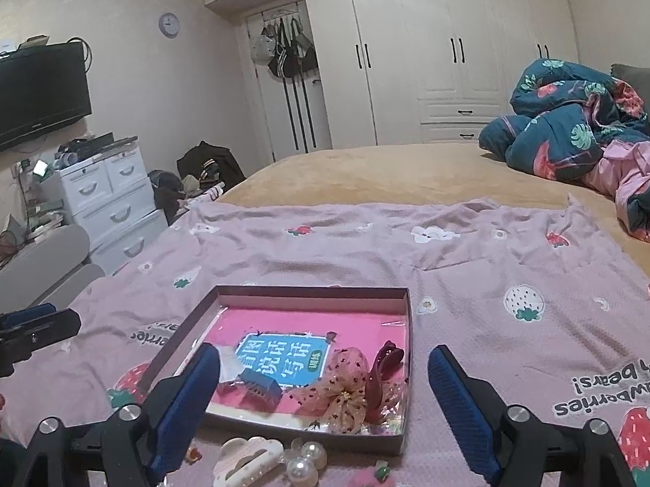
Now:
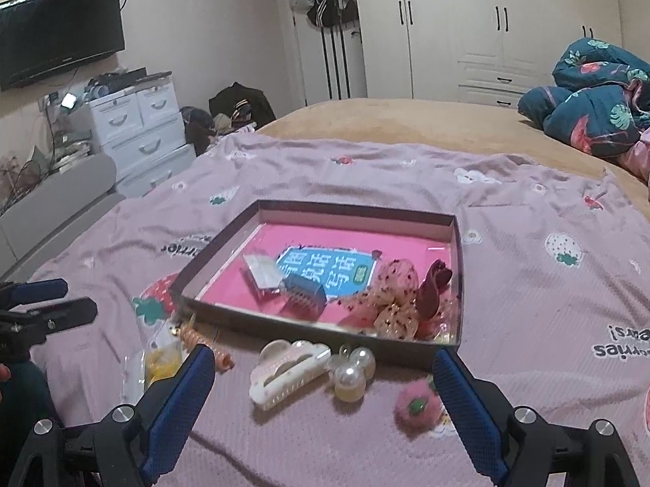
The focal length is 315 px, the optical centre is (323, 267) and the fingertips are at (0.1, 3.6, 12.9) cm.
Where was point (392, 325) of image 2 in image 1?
[340, 417]
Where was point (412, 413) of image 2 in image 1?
out of view
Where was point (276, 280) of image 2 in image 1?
[233, 373]
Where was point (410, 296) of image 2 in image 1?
[360, 384]
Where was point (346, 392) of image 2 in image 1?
[298, 482]
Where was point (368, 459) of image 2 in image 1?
out of view
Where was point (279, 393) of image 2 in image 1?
[239, 485]
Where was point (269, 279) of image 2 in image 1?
[228, 372]
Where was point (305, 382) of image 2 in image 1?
[262, 473]
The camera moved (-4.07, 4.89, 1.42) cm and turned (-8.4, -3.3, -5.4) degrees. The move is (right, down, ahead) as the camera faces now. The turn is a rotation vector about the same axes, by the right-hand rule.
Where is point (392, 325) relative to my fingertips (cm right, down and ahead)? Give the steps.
Same point in image 1: (340, 417)
Lens distortion: small
Without the rotation = (340, 417) rotated by (8.4, 3.3, 5.4) degrees = (345, 366)
Shift in x = 345 - 392 = -47 px
Pixels from centre = 345 - 323 = 22 px
Depth = (focal length × move right - pixels from centre × move ahead) / shift = (315 × (-4.07) - 22 × 1.42) / (-47) = (-1282.05 - 31.24) / (-47) = -1313.29 / (-47) = 27.9 cm
Right of the camera ≈ 6.3 cm
Down from the camera ≈ 5.3 cm
Offset = (right, down, depth) - fingertips = (6.3, 5.3, 27.9) - (0.1, 3.6, 12.9) = (6.2, 1.7, 15.0) cm
Between the fingers? no
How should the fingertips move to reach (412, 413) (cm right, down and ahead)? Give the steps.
Same point in image 1: out of view, so can't triangulate
Estimated depth ≈ 20.6 cm
Right of the camera ≈ 6.5 cm
Down from the camera ≈ 10.7 cm
Offset = (right, down, depth) - fingertips = (6.5, 10.7, 20.6) - (0.1, 3.6, 12.9) = (6.4, 7.1, 7.7) cm
Between the fingers? no
